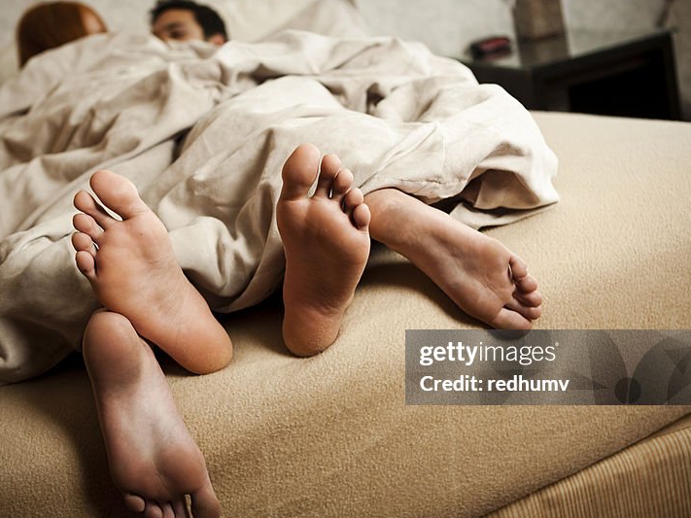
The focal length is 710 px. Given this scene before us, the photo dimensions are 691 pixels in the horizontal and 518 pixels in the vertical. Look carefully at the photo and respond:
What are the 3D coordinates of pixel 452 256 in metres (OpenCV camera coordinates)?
(0.10, 0.00, 0.68)

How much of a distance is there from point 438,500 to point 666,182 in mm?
429

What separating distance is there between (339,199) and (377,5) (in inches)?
68.6

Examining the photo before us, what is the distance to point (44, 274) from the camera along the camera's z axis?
70 centimetres

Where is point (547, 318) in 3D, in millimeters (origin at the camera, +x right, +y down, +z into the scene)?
(191, 56, 687)

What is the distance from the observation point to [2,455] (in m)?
0.62

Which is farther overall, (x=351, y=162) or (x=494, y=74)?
(x=494, y=74)

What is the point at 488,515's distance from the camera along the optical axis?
71cm

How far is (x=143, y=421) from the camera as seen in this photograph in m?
0.60

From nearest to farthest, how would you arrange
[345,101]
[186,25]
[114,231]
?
1. [114,231]
2. [345,101]
3. [186,25]

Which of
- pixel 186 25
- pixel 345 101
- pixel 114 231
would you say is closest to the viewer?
pixel 114 231

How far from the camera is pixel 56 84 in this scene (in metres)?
1.41

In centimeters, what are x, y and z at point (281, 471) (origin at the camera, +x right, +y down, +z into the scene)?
(-6, 19, 64)

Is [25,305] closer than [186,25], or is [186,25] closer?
[25,305]

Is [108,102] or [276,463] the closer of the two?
[276,463]

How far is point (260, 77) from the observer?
1124 millimetres

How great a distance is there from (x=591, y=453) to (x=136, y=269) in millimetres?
472

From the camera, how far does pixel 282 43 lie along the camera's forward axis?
1227mm

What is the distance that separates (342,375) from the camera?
0.65 meters

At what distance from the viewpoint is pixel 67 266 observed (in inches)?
27.6

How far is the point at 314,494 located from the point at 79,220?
33 cm

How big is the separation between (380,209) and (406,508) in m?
0.29

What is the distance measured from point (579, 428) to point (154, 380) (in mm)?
407
